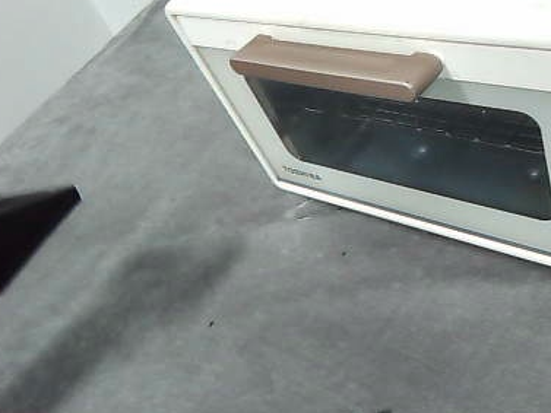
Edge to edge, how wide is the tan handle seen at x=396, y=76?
approx. 0.024 meters

